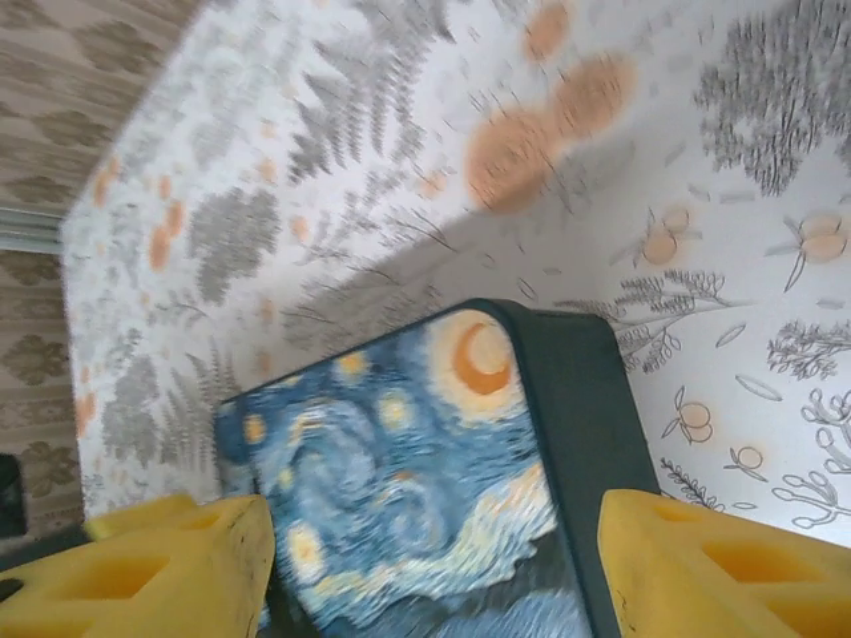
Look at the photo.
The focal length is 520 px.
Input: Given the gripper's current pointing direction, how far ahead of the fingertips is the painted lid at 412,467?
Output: around 2.3 inches
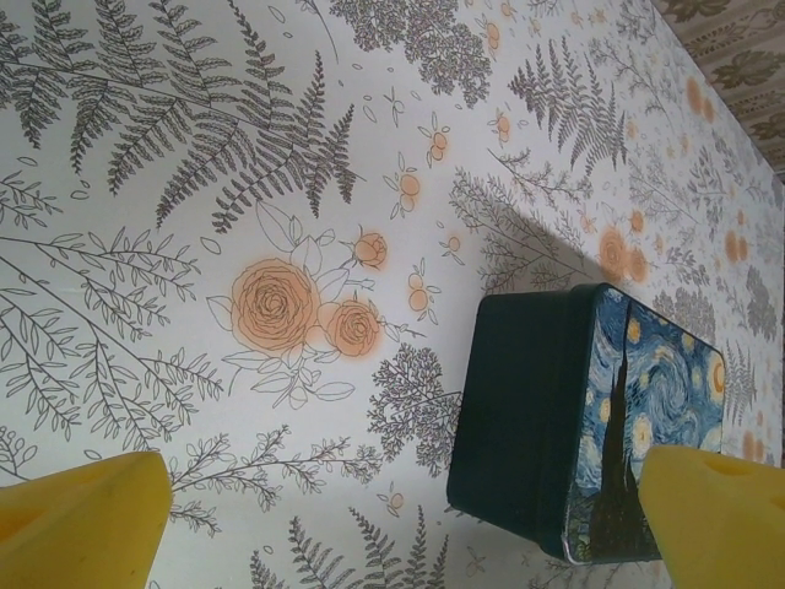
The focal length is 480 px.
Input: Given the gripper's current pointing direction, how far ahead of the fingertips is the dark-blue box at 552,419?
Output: around 4.1 inches
